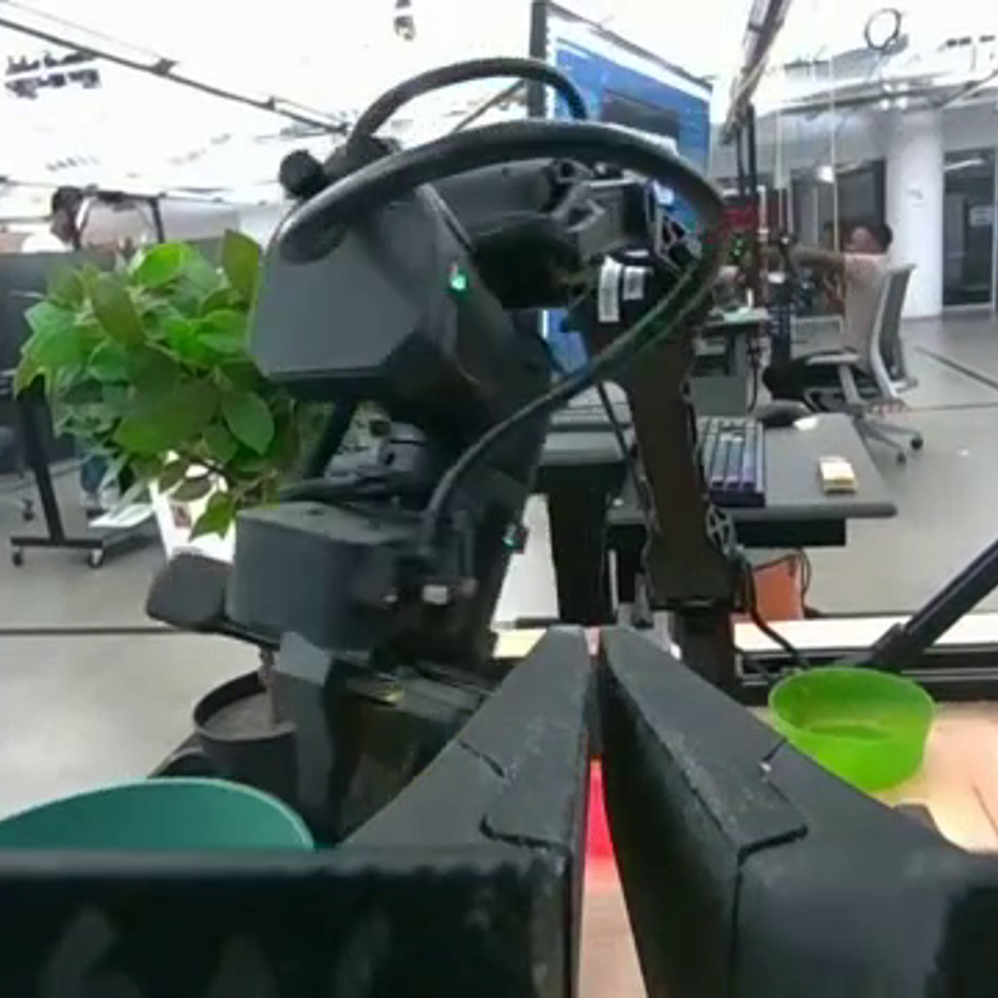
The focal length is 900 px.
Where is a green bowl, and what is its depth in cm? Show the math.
Location: (849, 711)
Edge pixels: (772, 697), (922, 747)
Size in pixels = √((922 - 772)² + (747 - 697)²) = 158 px
True size ≈ 11.1 cm
Distance from the camera = focal length · true size / size in pixels = 900 · 11.1 / 158 = 63.2 cm
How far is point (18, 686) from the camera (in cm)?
310.8
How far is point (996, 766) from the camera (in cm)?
64.5
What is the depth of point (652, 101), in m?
1.220
